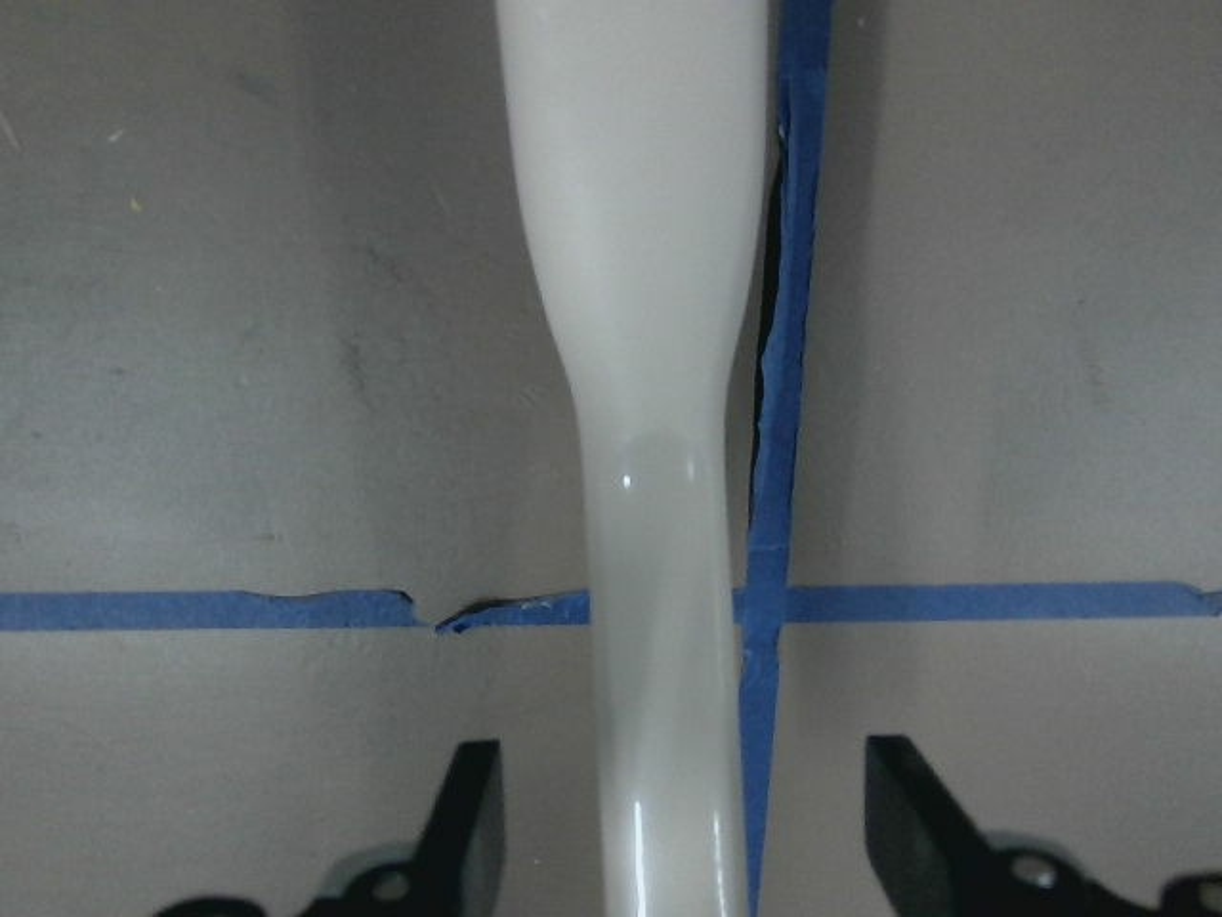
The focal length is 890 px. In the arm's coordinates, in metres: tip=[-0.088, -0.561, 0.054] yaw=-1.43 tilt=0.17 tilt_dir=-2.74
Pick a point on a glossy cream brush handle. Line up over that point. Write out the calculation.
Glossy cream brush handle: pixel (634, 94)
Going straight down, the gripper lands at: (680, 780)
Gap right in the picture ≈ -0.006 m
Gap up in the picture ≈ 0.115 m
Picture right, in the arm's axes = (cos(yaw), sin(yaw)) = (cos(-1.43), sin(-1.43)) = (0.140, -0.990)
Picture up, in the arm's axes = (-sin(yaw), cos(yaw)) = (0.990, 0.140)
Move = gap right * picture right + gap up * picture up = -0.006 * (0.140, -0.990) + 0.115 * (0.990, 0.140) = (0.113, 0.022) m
Goal = tip + move = (-0.088, -0.561) + (0.113, 0.022) = (0.025, -0.539) m
Length of the move = sqrt(0.113^2 + 0.022^2) = 0.115 m
Lined up before the move (within 0.02 m)? 0.115 >= 0.02, so no
